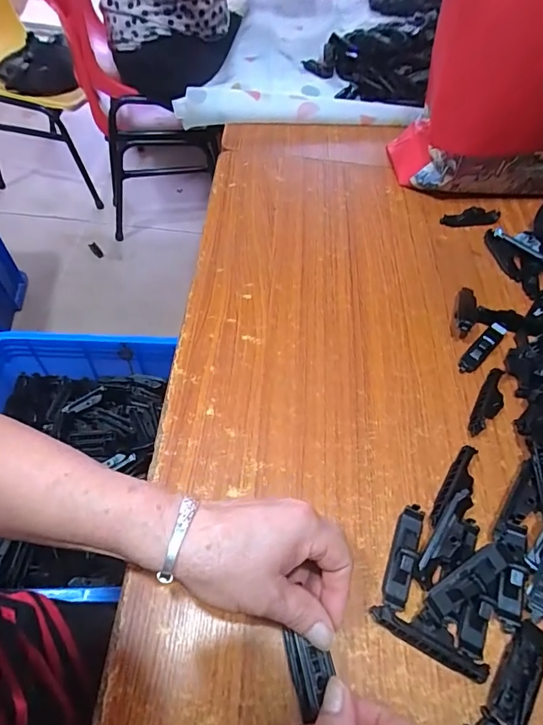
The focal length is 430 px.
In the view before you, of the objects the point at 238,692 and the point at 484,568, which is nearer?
the point at 238,692

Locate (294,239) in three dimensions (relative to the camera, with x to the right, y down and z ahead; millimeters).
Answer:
(28, -149, 520)

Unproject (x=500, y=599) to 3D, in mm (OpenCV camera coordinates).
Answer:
(171, 177, 321)

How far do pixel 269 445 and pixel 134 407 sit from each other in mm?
491

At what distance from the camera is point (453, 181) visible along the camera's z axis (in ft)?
1.853

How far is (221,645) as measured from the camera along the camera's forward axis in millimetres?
295

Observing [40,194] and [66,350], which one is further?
[40,194]

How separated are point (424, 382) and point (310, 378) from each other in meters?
0.114

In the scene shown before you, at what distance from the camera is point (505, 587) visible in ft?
1.064

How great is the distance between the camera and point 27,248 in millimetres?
1235

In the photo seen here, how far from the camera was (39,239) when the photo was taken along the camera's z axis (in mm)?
1270

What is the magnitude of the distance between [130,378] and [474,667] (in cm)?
69.7

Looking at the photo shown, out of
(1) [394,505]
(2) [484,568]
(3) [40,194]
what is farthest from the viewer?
(3) [40,194]

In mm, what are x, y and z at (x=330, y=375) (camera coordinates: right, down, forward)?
(58, 13, 427)

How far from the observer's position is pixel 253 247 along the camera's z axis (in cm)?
51.5

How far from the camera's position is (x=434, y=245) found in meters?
0.543

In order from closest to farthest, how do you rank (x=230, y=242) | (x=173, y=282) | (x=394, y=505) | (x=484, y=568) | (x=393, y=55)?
(x=484, y=568), (x=394, y=505), (x=230, y=242), (x=393, y=55), (x=173, y=282)

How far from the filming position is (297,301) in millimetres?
476

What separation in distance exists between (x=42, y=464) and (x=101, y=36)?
1.193 meters

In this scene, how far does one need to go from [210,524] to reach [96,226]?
132.3 centimetres

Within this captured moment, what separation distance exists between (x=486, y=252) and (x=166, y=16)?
863mm

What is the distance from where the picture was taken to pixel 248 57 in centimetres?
77.5

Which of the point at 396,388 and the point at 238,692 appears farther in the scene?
the point at 396,388
